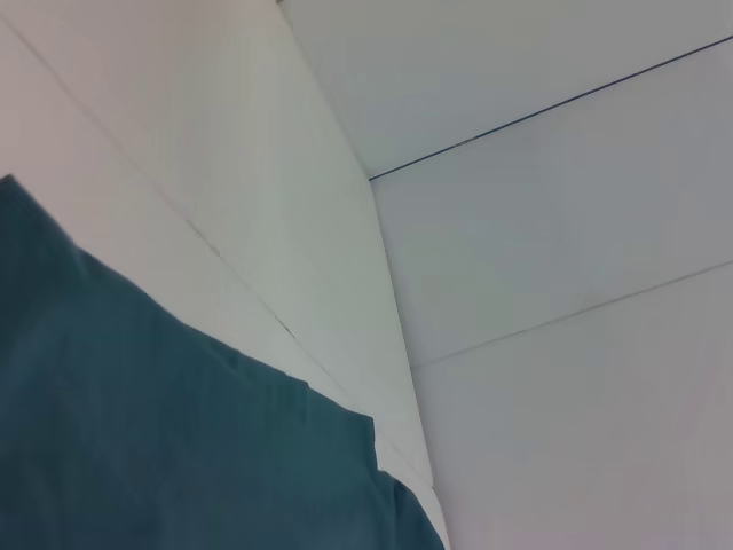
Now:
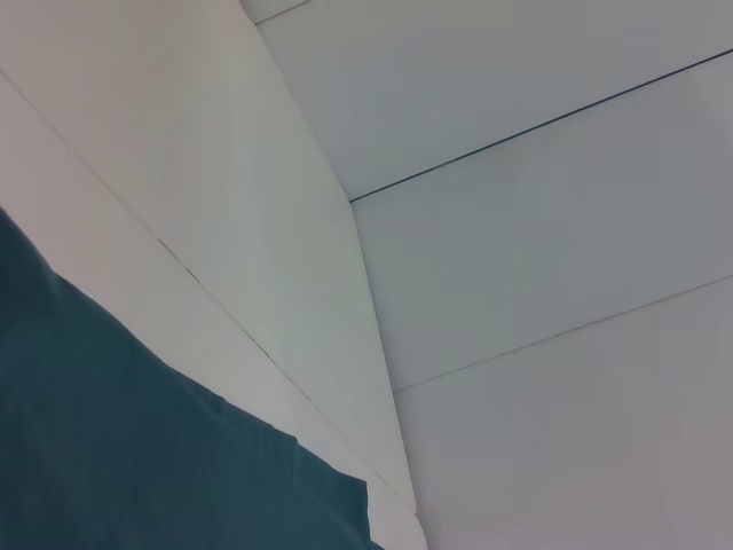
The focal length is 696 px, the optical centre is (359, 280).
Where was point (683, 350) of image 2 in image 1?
[700, 329]
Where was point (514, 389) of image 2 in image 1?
[531, 366]
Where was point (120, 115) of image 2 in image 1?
[147, 98]
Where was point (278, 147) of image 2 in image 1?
[299, 127]
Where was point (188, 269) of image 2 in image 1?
[213, 248]
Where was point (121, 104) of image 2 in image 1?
[148, 88]
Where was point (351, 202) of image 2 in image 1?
[370, 180]
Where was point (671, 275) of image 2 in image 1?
[690, 254]
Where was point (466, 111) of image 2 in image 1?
[486, 90]
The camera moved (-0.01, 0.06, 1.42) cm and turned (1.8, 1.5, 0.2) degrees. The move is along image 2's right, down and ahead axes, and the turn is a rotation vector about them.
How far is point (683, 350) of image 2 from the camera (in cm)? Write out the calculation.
In image 1: (700, 329)
Lens distortion: small
With the camera's turn undone = (700, 329) rotated by (-1.8, -1.5, -0.2) degrees = (679, 349)
Disparity in x = 679 - 683 = -4 px, too small to triangulate
Estimated depth: about 91.9 cm
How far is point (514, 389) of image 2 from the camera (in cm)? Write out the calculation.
In image 1: (531, 366)
Lens distortion: small
With the camera's turn undone = (531, 366) rotated by (-1.8, -1.5, -0.2) degrees = (513, 387)
Disparity in y = 387 - 389 = -2 px, too small to triangulate
Estimated depth: about 97.1 cm
